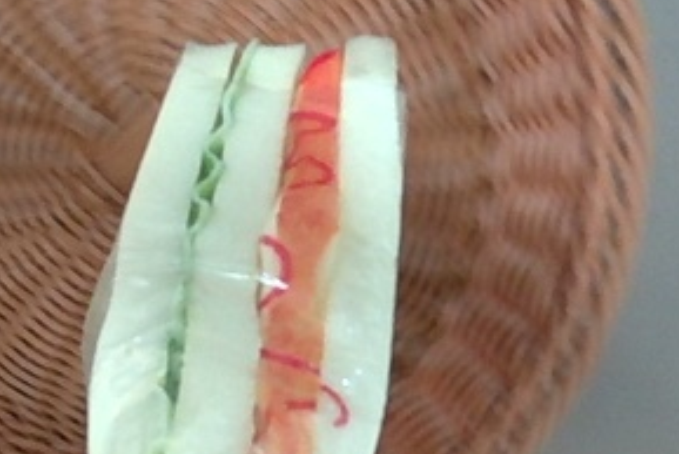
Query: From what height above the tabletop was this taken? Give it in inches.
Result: 12.3 in.
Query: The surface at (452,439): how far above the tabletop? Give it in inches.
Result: 1.9 in.
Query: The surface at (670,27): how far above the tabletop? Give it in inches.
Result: 0.0 in.
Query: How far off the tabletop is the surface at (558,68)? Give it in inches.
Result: 1.8 in.
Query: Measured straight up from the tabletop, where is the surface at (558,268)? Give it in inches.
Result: 2.0 in.
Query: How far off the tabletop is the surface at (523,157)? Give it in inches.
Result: 1.1 in.
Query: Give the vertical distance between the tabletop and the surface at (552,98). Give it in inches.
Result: 1.6 in.
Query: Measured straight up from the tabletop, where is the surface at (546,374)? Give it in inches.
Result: 2.3 in.
